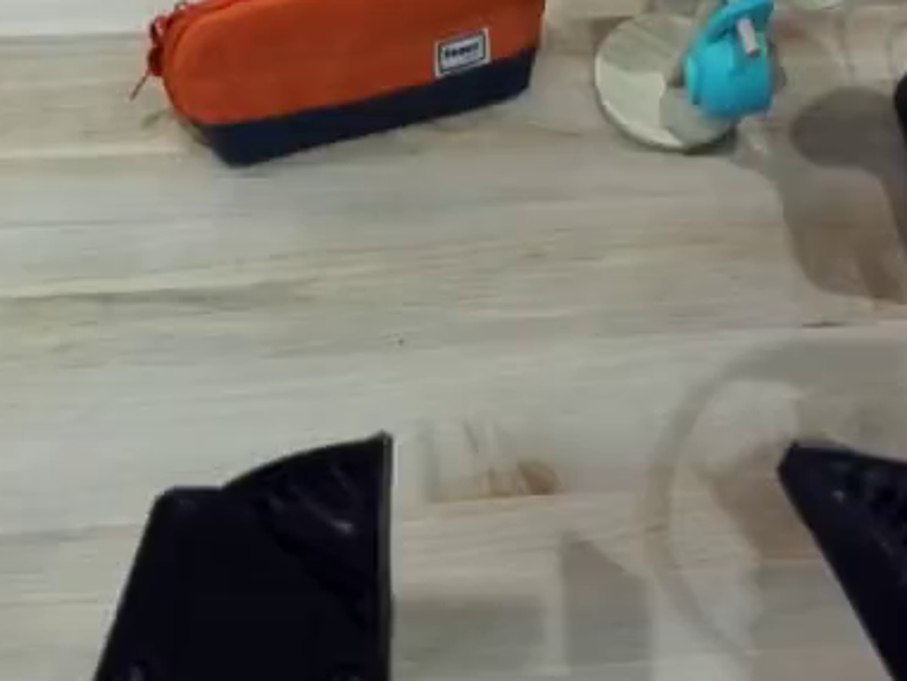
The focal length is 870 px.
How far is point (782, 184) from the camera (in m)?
0.558
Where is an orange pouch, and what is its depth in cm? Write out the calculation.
Position in the image: (367, 48)
Edge pixels: (169, 94), (542, 7)
Size in the image = √((542 − 169)² + (94 − 7)²) = 383 px
Real size ≈ 22.9 cm
Depth = focal length × real size ÷ size in the image = 870 × 22.9 ÷ 383 = 52.0 cm
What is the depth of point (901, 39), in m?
0.597
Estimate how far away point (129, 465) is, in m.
0.486
